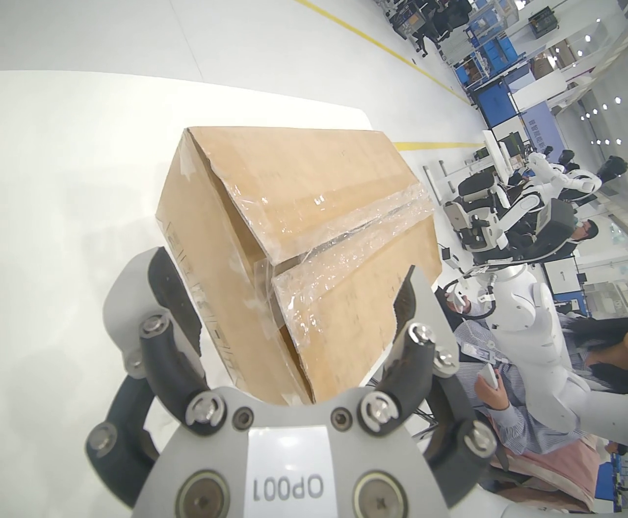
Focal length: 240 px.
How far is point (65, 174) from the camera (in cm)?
23.6
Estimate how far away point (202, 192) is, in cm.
17.1
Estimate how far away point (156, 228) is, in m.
0.282
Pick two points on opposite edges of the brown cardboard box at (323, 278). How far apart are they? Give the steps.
Actual size ~ 23.3 cm
Opposite edges: (257, 128), (366, 373)
Size in pixels = sqrt((366 - 257)**2 + (373 - 128)**2) = 268 px
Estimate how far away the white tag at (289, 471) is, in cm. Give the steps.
Actual size ~ 1.9 cm
Opposite edges: (246, 471), (333, 471)
Size in pixels = 333 - 246 = 87 px
Distance from the camera = focal length * actual size / size in pixels = 240 * 1.9 / 87 = 5.2 cm
